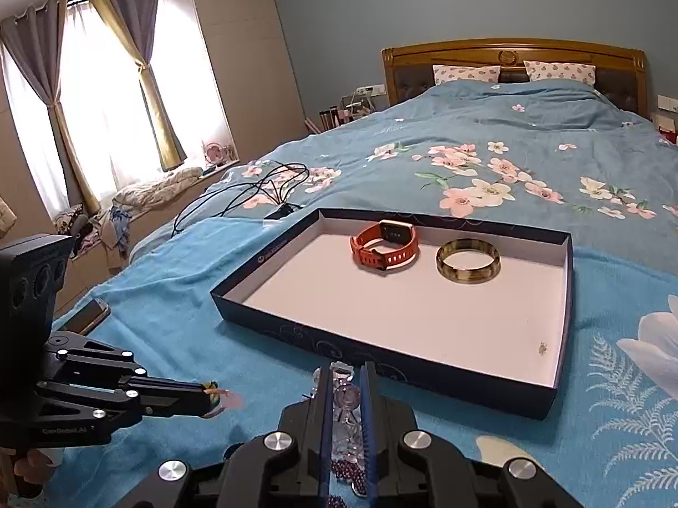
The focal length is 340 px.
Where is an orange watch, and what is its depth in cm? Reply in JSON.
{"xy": [396, 232], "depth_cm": 35.7}
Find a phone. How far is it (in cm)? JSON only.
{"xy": [91, 315], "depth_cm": 38.3}
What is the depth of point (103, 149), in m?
1.832
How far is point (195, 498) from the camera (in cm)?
6.4
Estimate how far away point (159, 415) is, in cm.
17.1
